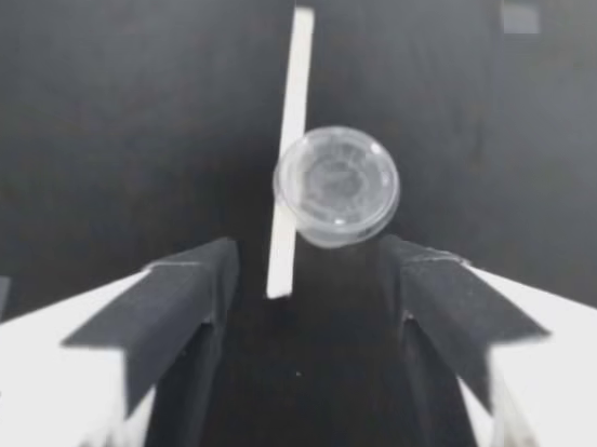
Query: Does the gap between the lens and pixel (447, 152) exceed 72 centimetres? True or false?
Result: False.
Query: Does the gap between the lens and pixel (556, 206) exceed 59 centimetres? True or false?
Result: False.
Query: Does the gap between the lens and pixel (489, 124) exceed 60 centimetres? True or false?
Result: False.
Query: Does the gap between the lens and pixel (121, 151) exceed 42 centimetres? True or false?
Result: False.
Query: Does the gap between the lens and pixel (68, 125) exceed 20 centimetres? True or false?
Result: True.
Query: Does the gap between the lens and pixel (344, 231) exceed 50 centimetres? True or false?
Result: False.
